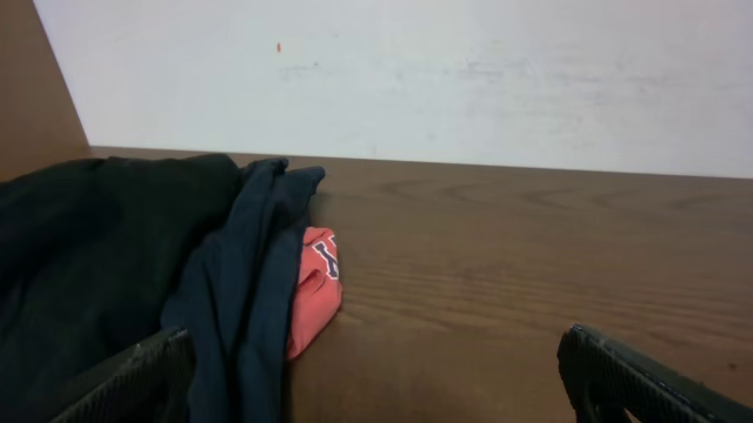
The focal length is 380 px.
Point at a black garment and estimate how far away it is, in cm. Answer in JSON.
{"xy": [231, 300], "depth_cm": 24.4}
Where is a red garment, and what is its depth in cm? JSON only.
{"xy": [320, 287], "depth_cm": 31.5}
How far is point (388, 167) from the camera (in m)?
0.598
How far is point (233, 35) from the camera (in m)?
0.548
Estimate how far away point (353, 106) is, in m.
0.586
